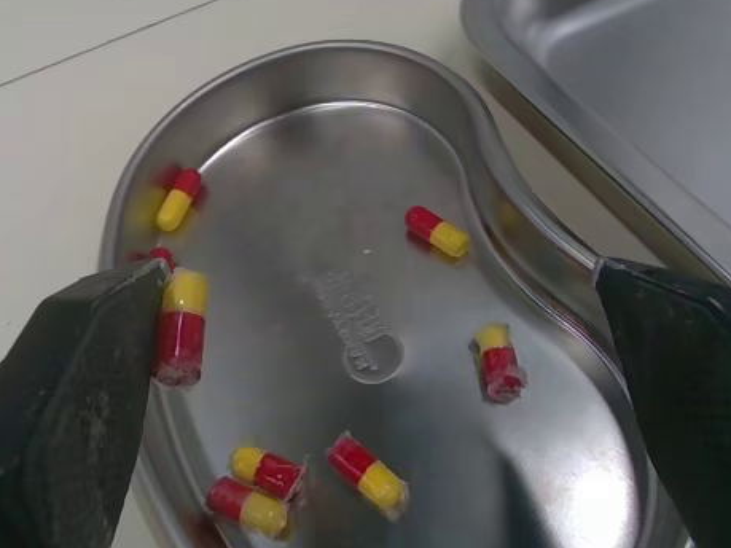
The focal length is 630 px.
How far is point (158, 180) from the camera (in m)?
0.176
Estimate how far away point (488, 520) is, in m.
0.124
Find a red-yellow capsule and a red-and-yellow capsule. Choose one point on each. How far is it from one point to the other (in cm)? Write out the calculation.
Red-yellow capsule: pixel (504, 376), depth ≈ 13.6 cm
Red-and-yellow capsule: pixel (426, 225), depth ≈ 16.6 cm
Offset in the image plane ≈ 3.5 cm
Depth offset = 16.6 − 13.6 = 3.0 cm
Distance = √(offset in the image plane² + depth offset²) = √(3.5² + 3.0²) = 4.6 cm
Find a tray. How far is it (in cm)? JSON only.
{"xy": [340, 325], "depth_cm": 15.6}
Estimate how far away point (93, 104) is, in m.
0.217
